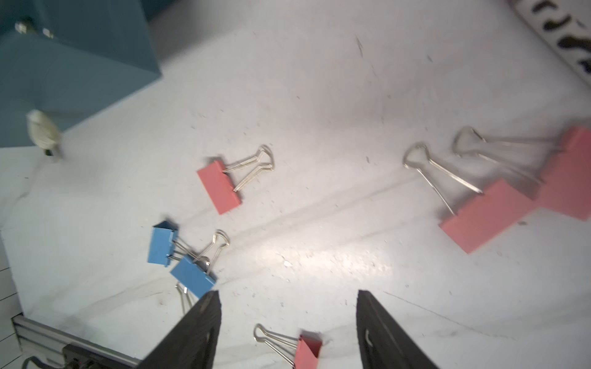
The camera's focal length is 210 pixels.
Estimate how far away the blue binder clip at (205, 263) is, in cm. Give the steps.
Physical size ≈ 7.5 cm
Edge pixels: (184, 285), (228, 241)
Apparent size = √((228 − 184)² + (285 − 241)²) = 62 px
Distance from the camera = focal length × physical size ÷ apparent size = 210 × 7.5 ÷ 62 = 25.4 cm
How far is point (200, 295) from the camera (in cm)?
25.0
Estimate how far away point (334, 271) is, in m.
0.20
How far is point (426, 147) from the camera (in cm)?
16.3
